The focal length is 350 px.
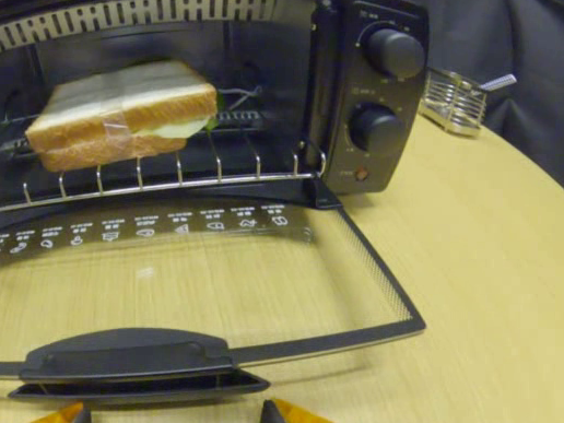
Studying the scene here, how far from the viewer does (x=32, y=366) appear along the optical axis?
0.344 ft

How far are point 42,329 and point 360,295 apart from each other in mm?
202

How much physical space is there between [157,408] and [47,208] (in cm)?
16.7

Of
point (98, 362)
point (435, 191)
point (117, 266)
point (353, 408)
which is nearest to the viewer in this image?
point (98, 362)

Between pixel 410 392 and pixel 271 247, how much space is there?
0.143 meters

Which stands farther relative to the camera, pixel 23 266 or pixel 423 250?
pixel 423 250

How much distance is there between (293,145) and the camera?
10.10 inches

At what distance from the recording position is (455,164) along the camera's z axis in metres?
0.412

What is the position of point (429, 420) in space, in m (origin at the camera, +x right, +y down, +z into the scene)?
(0.094, 0.122, 0.151)

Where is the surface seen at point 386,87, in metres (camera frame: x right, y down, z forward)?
(0.074, -0.095, 0.214)

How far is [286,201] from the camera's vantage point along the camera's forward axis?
0.766 feet

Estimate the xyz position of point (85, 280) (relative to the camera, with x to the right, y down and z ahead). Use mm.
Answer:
(-127, 49, 199)

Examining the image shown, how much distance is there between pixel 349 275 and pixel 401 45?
0.575ft

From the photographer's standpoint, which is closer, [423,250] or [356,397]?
[356,397]

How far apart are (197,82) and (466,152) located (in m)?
0.408

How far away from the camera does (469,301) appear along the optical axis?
230 mm

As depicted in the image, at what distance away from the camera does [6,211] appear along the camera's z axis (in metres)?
0.187

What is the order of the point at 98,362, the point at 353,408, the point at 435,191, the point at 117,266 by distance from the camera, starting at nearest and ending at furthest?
the point at 98,362 → the point at 353,408 → the point at 117,266 → the point at 435,191

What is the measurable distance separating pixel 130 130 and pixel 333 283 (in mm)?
163

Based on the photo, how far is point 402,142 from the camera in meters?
0.234

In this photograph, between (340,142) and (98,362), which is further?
(340,142)

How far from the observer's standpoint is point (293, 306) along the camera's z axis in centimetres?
20.5

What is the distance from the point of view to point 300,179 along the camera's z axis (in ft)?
0.825
